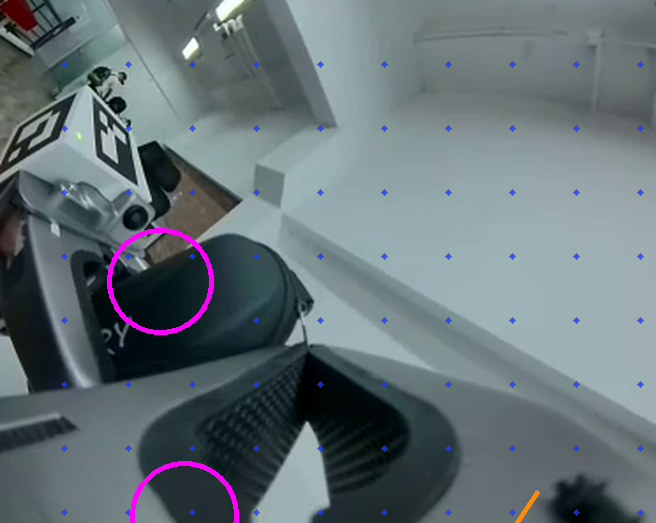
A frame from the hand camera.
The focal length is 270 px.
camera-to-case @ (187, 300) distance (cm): 9.1
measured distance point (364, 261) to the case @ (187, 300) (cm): 100.1
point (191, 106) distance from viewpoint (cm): 467.4
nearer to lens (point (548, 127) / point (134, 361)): point (134, 361)
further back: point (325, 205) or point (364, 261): point (325, 205)
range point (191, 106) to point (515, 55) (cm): 581.3
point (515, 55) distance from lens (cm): 120.2
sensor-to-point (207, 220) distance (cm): 214.1
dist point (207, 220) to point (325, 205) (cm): 127.3
